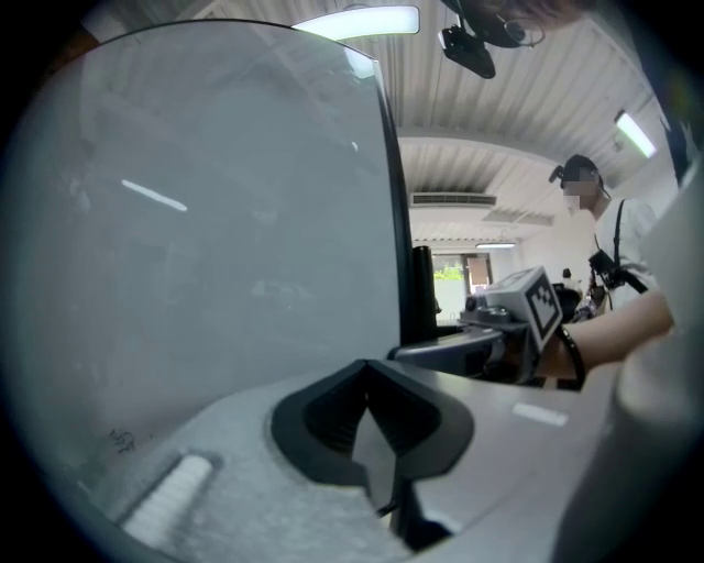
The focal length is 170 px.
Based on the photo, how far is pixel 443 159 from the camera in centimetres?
155.8

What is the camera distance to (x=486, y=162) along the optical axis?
144.1 cm

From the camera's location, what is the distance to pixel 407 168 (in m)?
1.776

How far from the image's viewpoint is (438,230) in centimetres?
330.6

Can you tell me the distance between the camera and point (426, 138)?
1178 millimetres

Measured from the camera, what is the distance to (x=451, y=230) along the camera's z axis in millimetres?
3248

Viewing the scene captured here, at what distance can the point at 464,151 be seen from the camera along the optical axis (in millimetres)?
1372
